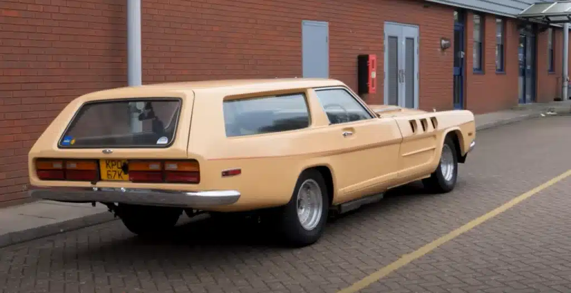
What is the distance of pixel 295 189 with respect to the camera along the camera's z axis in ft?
21.7

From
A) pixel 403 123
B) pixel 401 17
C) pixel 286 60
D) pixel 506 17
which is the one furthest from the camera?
pixel 506 17

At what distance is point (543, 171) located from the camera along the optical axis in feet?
36.6

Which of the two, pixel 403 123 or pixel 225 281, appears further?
pixel 403 123

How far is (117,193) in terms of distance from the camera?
610 centimetres

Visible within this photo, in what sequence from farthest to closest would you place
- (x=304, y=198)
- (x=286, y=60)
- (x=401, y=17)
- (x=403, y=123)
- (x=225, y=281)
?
(x=401, y=17) → (x=286, y=60) → (x=403, y=123) → (x=304, y=198) → (x=225, y=281)

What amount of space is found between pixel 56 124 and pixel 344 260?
2696mm

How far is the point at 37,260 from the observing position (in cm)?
676

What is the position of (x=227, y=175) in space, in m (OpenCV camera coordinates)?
(-0.44, 0.22, 6.00)

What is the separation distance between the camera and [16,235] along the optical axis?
7500 millimetres

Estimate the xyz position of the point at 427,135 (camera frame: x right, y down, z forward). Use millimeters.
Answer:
(1584, -128, 8773)

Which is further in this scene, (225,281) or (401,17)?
(401,17)

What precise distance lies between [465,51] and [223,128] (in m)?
17.2

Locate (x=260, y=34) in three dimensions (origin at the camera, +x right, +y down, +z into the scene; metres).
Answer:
(-0.45, -1.97, 13.79)

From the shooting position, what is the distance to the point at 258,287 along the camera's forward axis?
5621 millimetres

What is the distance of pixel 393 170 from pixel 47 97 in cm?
451

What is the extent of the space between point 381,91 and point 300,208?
1139 centimetres

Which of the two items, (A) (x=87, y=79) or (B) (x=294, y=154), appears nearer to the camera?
(B) (x=294, y=154)

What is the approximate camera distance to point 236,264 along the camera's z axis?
6.31m

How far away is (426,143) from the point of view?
8.77m

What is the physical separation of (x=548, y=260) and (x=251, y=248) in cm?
245

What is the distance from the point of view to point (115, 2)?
424 inches

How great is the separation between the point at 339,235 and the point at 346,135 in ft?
3.08
